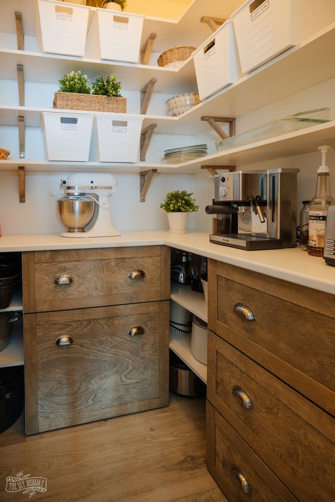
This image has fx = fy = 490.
Input: Determine whether the stand mixer located at (87, 205) is narrower than 0.44m.
Output: Yes.
Input: Work out how long the round woven basket located at (175, 54) is. Answer in metres. Number only.
Output: 0.20
Input: What is the real-world size of the wicker basket located at (90, 102) at its longest? Answer in metres. Number only.
Output: 0.33
Input: What distance is the round woven basket located at (175, 54) from the camera at? Answer in metres. Number only.
Output: 2.31
Input: Need depth of the espresso machine drip tray from the camera. Answer in metres. Number only.
Output: 1.69
